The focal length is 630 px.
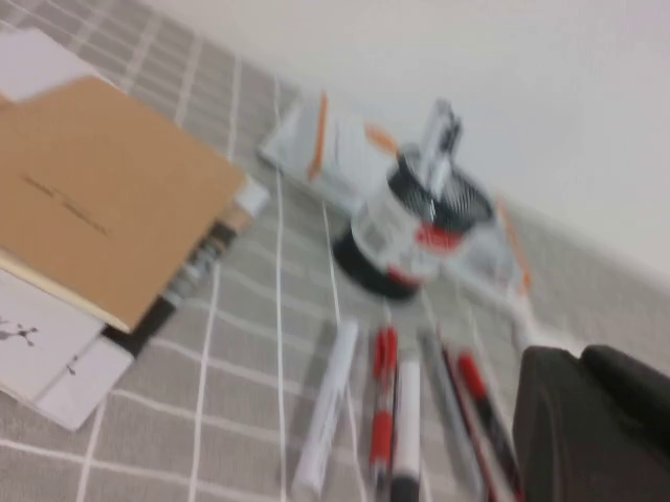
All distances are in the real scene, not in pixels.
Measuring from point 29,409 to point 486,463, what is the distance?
274mm

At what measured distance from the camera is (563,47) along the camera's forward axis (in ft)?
2.425

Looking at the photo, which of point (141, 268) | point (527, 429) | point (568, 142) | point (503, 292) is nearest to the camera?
point (527, 429)

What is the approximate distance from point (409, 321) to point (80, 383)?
27.1 centimetres

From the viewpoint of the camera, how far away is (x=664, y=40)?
28.93 inches

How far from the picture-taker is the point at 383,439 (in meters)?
0.369

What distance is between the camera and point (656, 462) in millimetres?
73

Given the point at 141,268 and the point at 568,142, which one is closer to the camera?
the point at 141,268

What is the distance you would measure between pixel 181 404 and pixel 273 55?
0.522 meters

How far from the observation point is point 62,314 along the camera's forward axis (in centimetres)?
31.9

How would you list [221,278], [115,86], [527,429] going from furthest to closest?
[115,86]
[221,278]
[527,429]

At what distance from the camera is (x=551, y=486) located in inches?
3.87

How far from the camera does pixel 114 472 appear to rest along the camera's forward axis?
0.280 metres

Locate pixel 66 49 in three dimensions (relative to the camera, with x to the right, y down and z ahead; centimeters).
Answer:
(-21.6, -17.4, 52.8)

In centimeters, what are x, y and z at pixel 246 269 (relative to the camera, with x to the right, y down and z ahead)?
(-5.7, 0.6, 43.7)

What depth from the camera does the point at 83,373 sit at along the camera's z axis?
305 millimetres

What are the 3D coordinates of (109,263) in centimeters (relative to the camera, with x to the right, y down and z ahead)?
(-12.0, 0.2, 34.9)

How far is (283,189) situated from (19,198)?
0.244m

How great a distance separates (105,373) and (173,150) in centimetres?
21.0

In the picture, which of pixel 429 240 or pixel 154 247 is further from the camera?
pixel 429 240

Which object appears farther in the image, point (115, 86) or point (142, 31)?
point (142, 31)

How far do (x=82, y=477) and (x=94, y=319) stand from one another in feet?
0.277

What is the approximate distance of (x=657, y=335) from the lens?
0.788 metres
